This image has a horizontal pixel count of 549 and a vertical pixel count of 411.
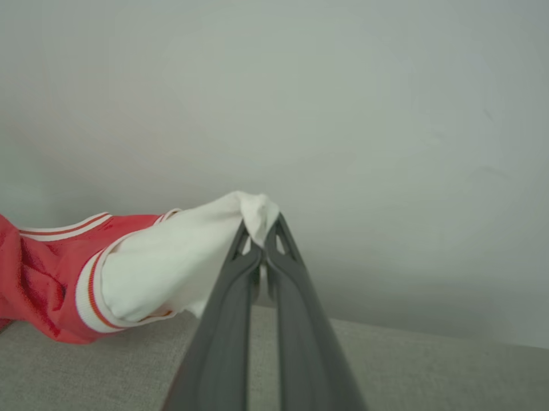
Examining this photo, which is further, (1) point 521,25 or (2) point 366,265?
(2) point 366,265

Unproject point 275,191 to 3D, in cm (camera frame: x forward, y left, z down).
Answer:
(31.0, -0.1, -1.6)

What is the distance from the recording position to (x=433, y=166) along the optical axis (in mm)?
270

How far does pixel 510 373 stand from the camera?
0.198 meters

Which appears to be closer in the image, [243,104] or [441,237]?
[243,104]

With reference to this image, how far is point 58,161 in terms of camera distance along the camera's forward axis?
311mm

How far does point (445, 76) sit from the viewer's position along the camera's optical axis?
0.215 meters

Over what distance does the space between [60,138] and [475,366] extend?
1.416 ft

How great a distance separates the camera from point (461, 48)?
0.202 metres

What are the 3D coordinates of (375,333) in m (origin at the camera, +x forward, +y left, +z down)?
(0.219, -0.078, 0.099)

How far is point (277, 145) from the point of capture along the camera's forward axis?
0.887ft

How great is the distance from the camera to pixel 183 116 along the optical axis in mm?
258

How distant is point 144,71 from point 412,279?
40.3 centimetres

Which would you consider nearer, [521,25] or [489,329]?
[521,25]

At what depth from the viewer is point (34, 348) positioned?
180mm

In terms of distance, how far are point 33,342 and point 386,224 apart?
343 millimetres

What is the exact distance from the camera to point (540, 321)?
1.331 feet

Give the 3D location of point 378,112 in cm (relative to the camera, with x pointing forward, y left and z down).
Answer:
(24.0, -8.8, -8.0)

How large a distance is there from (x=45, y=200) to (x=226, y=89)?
1.032 ft

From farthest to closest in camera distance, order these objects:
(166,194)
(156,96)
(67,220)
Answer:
1. (67,220)
2. (166,194)
3. (156,96)

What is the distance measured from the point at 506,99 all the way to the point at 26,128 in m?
0.460

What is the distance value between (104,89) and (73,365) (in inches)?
8.97

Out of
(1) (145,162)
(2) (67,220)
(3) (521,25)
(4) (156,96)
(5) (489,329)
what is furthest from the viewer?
(5) (489,329)
